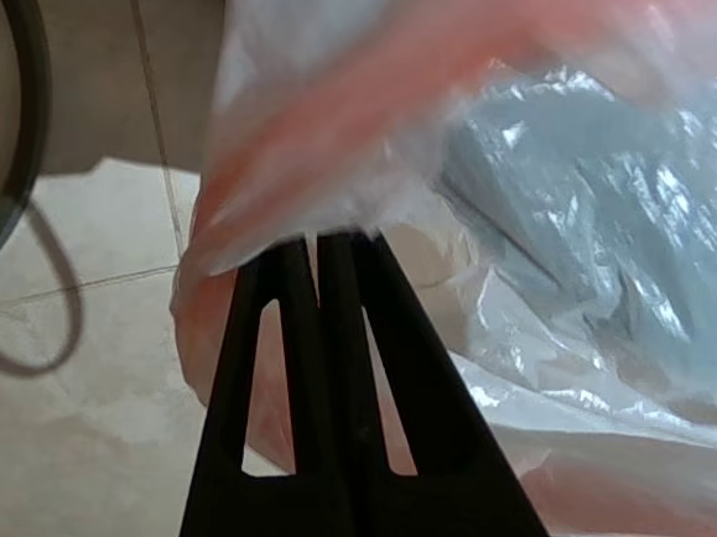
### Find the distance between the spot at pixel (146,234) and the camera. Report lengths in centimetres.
40.6 cm.

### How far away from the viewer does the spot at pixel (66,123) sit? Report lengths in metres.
0.373 m.

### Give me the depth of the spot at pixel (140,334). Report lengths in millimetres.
425 mm.

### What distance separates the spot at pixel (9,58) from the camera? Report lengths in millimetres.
354 mm.

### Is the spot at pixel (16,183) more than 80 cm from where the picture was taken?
No.

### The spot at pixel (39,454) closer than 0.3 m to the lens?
No.

